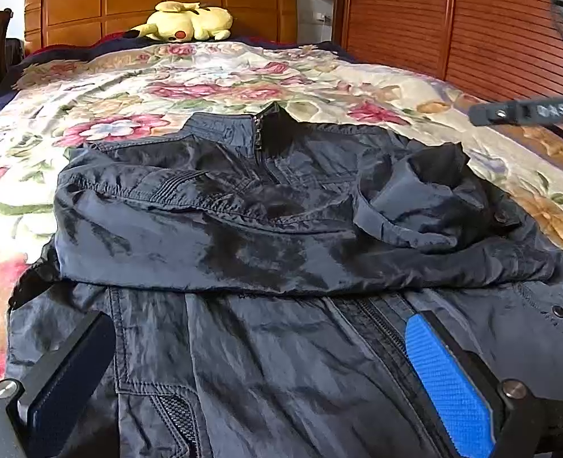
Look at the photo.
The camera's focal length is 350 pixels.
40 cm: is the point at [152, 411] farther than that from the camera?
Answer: No
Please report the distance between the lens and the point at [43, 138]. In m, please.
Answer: Roughly 0.498 m.
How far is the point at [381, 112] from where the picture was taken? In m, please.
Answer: It's 0.694 m away.
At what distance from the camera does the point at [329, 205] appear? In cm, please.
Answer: It's roughly 33.8 cm from the lens.
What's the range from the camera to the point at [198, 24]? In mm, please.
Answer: About 1303 mm from the camera.
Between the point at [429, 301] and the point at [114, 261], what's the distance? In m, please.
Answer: Approximately 0.234 m.
